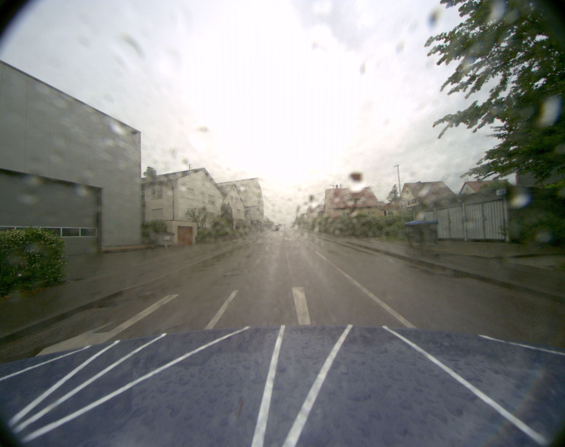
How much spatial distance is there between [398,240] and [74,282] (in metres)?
16.8

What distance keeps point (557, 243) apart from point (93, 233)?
90.5 feet

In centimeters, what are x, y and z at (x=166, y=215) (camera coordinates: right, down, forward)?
(-1479, -134, 2506)

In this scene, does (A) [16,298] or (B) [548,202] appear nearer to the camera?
(A) [16,298]

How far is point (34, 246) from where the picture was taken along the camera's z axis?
5155mm

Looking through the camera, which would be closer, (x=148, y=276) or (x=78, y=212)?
(x=148, y=276)

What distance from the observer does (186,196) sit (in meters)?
25.9

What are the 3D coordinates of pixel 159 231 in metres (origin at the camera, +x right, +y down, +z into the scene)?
(-12.39, 0.54, 19.88)

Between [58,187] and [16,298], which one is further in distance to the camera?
[58,187]

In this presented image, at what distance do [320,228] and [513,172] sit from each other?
26.7 metres

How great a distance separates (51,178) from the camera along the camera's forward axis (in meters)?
12.6

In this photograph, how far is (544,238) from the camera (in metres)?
6.82

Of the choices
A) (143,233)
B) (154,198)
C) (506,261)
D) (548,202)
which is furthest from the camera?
(154,198)

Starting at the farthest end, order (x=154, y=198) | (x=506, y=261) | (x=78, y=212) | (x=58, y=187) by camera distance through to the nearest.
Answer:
1. (x=154, y=198)
2. (x=78, y=212)
3. (x=58, y=187)
4. (x=506, y=261)

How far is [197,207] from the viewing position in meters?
27.8

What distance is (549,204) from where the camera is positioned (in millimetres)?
8446

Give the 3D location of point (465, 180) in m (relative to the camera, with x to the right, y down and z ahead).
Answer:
(6.91, -1.73, 7.54)

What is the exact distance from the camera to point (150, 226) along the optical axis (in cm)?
1869

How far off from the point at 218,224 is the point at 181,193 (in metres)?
6.25

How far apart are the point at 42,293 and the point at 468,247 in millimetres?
15362

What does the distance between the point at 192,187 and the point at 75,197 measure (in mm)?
13780

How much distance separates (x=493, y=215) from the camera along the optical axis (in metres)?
8.42

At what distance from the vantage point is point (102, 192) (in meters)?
15.2
